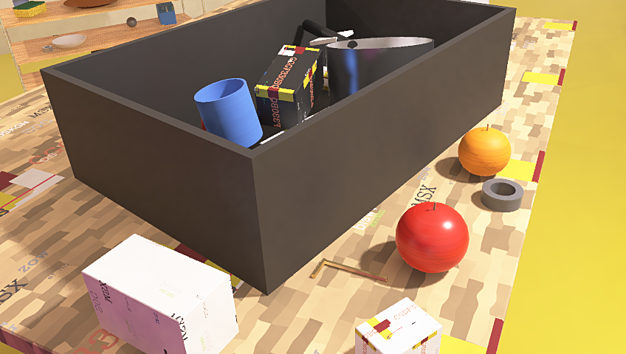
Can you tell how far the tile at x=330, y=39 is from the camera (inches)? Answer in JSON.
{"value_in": 37.0}

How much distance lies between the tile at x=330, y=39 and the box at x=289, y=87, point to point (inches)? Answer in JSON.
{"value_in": 8.6}

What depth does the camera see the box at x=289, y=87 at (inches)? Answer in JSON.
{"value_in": 30.2}

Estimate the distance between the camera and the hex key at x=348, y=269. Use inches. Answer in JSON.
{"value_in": 23.4}

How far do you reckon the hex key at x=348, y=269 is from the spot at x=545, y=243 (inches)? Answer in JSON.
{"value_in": 46.6}

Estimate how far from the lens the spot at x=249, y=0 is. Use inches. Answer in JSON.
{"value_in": 65.7}

